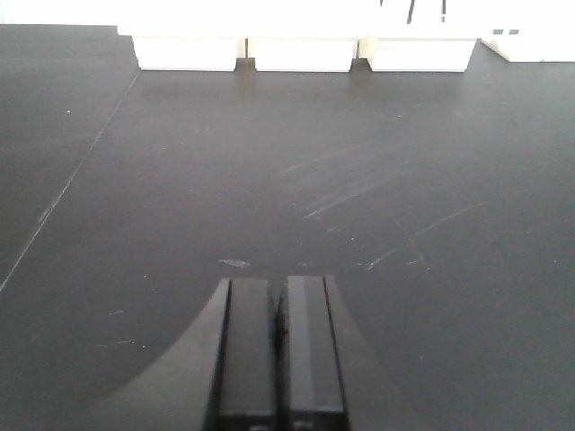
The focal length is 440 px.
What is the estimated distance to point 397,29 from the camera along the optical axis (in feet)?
1.859

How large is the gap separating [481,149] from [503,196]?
8.1cm

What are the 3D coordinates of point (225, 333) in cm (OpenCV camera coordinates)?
(-1.0, 2.8, 9.0)

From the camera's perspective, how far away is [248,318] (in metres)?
0.095

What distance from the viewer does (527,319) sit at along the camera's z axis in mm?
276

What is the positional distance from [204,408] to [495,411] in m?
0.219

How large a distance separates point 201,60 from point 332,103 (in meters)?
0.194

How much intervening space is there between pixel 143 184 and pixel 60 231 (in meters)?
0.079

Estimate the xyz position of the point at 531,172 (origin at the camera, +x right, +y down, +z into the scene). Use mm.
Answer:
(234, -20, 409)

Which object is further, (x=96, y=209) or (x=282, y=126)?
(x=282, y=126)

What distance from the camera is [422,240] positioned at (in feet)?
1.101

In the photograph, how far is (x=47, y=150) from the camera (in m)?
0.434

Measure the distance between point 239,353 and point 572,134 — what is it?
507 mm

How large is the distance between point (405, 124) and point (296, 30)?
0.189 metres

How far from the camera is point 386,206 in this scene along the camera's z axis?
36.8 centimetres

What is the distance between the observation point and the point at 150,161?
421mm

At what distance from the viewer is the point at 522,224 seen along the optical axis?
1.151 feet

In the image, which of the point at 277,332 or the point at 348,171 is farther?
the point at 348,171

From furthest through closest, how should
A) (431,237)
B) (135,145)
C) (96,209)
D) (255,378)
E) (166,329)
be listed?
1. (135,145)
2. (96,209)
3. (431,237)
4. (166,329)
5. (255,378)

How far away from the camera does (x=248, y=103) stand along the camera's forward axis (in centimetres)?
52.6

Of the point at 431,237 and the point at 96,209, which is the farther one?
the point at 96,209

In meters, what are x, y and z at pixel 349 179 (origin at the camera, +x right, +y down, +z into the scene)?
(0.067, -0.014, 0.401)

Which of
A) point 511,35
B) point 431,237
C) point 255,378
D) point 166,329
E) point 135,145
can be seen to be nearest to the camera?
point 255,378
